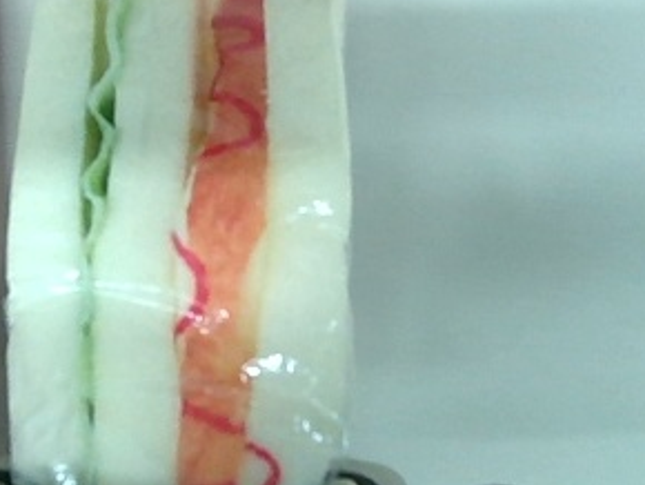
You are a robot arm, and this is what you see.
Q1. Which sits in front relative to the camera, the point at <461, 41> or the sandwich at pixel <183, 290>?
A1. sandwich at pixel <183, 290>

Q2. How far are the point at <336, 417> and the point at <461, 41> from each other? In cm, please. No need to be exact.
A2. 15

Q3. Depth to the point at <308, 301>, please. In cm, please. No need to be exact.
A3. 11

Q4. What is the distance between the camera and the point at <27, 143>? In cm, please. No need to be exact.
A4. 12

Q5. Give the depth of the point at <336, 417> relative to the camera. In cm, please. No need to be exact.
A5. 11

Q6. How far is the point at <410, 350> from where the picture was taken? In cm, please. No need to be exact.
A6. 27

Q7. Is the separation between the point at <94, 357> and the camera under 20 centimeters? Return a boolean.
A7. true

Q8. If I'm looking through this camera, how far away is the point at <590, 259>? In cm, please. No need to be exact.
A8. 27

